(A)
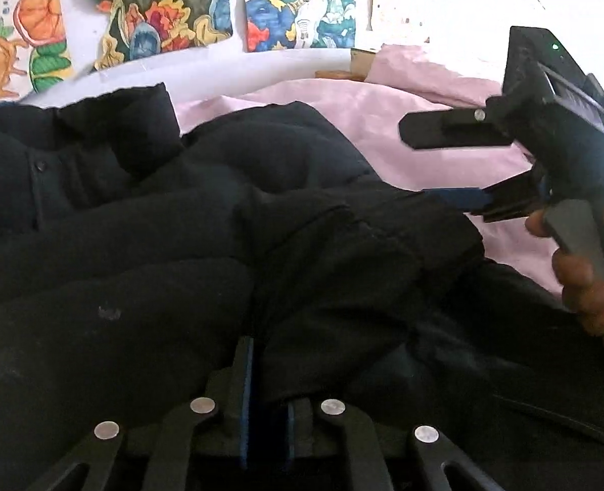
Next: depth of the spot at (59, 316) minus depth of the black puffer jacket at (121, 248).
roughly -3.6 centimeters

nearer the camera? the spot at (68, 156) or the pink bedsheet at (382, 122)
the spot at (68, 156)

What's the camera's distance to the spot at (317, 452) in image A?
roughly 6.5 centimeters

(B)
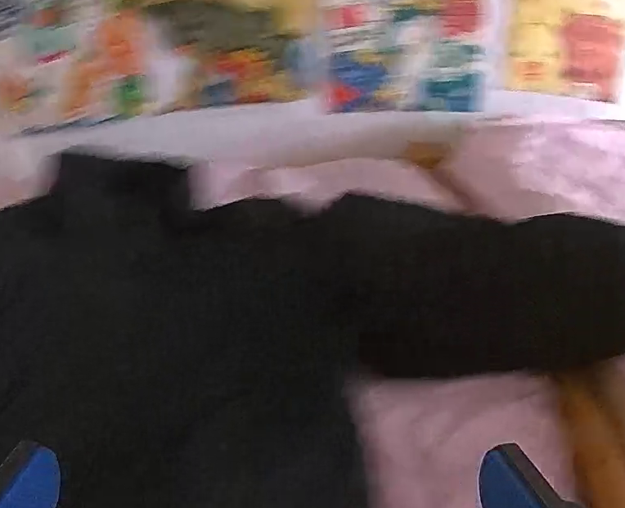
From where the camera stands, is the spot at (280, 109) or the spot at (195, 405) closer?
the spot at (195, 405)

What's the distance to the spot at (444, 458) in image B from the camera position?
roughly 37.0 centimeters

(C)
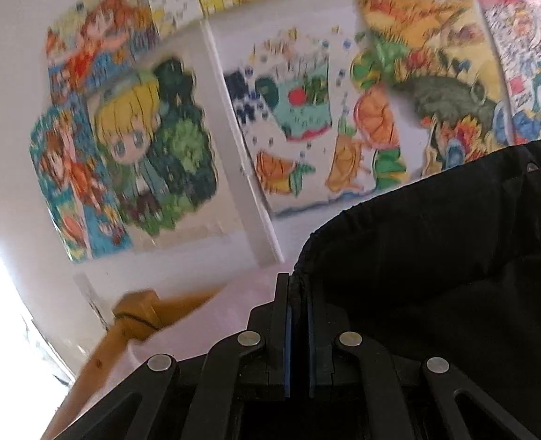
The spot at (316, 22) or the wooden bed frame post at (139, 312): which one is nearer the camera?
the spot at (316, 22)

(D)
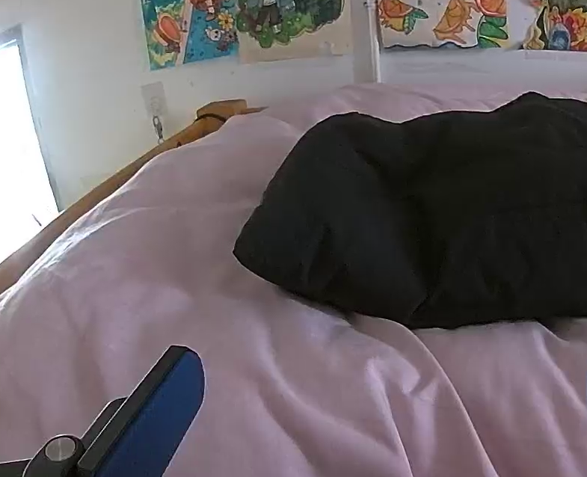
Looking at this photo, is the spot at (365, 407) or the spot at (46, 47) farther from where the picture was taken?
the spot at (46, 47)

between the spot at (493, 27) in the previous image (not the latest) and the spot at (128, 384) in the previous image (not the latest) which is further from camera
the spot at (493, 27) in the previous image (not the latest)

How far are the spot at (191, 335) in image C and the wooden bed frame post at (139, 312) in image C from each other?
roughly 21.9 centimeters

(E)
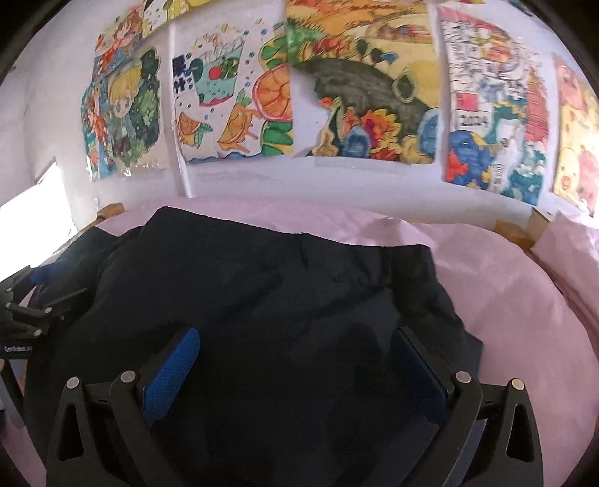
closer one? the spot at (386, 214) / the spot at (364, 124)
the spot at (364, 124)

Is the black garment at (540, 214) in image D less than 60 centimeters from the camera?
yes

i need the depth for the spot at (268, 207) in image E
roughly 39.1 centimeters

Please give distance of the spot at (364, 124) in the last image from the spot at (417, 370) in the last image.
roughly 38.1 centimeters

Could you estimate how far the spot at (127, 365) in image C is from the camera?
roughly 34.9 centimeters

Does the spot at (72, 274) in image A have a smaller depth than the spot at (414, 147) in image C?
yes

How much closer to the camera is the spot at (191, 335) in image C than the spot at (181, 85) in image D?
63.9 centimeters

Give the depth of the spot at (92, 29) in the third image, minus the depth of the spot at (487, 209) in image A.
19.5 centimeters

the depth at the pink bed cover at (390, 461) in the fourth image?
roughly 20.2 centimeters

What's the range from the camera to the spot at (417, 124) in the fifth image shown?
roughly 29.7 centimeters

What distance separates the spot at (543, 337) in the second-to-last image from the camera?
roughly 25.1 centimeters

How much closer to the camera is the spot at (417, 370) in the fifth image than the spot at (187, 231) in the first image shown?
8.6 centimeters

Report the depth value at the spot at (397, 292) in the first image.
roughly 12.6 centimeters

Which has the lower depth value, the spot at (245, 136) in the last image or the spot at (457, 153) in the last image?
the spot at (457, 153) in the last image

